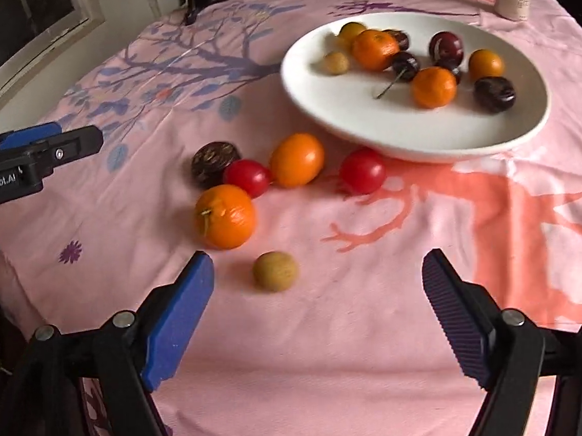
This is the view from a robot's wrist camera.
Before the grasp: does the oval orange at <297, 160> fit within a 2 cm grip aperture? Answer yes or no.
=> no
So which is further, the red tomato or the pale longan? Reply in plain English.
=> Between the pale longan and the red tomato, the one that lies farther from the camera is the pale longan.
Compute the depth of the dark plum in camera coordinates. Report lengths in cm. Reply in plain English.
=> The estimated depth of the dark plum from the camera is 23.7 cm.
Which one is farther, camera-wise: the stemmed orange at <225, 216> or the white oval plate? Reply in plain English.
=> Of the pair the stemmed orange at <225, 216> and the white oval plate, the one farther out is the white oval plate.
